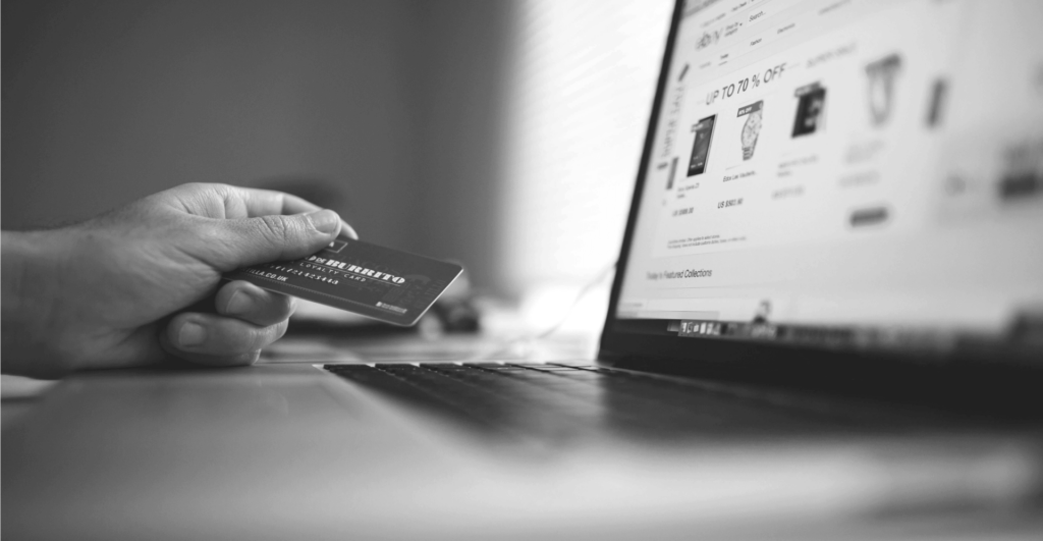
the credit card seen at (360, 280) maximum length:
3.8 inches
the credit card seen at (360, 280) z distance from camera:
15.4 inches
